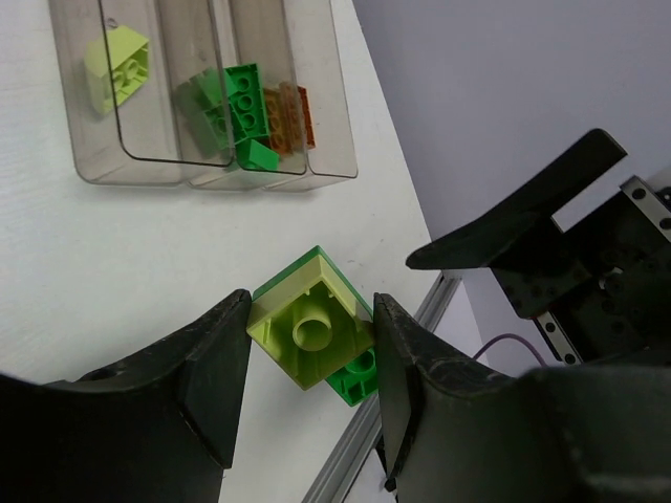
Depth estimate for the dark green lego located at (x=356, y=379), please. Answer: 0.167 metres
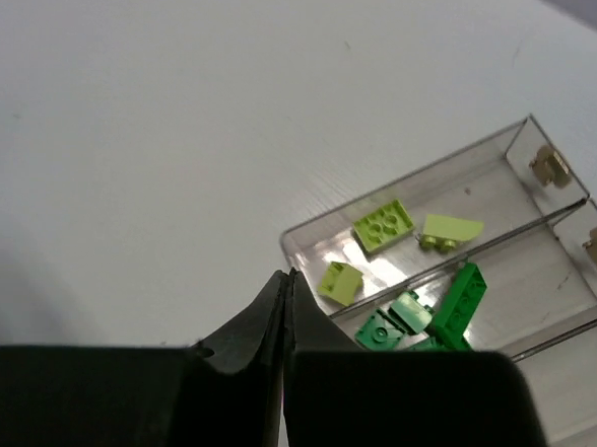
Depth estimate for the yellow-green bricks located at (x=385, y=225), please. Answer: 0.350 metres
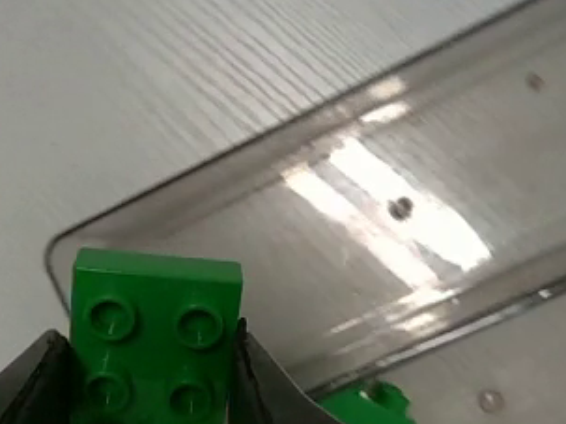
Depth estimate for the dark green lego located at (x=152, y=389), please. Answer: 0.137 metres
